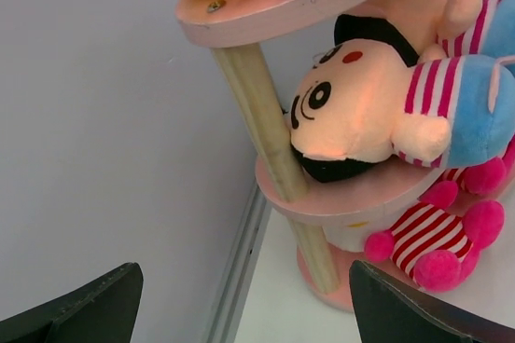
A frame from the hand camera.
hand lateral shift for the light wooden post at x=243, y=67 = left: 0.001 m
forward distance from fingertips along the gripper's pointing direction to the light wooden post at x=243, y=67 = 0.145 m
